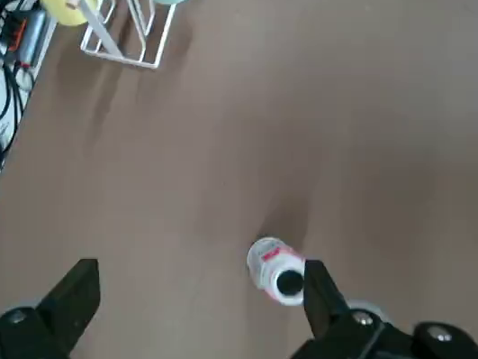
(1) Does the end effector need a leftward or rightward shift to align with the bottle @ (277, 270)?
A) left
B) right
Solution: B) right
